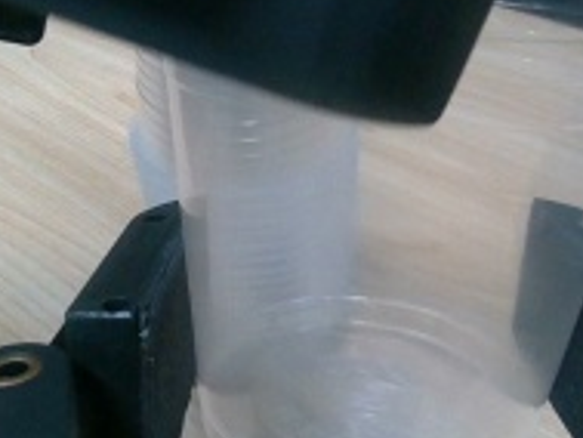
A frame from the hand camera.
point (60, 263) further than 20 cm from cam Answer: yes
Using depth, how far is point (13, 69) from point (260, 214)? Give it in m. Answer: 0.400 m
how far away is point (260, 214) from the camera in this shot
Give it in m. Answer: 0.077 m
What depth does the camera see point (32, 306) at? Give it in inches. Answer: 10.9 in
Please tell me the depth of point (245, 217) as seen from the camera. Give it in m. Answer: 0.077 m
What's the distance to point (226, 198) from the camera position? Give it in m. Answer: 0.076 m
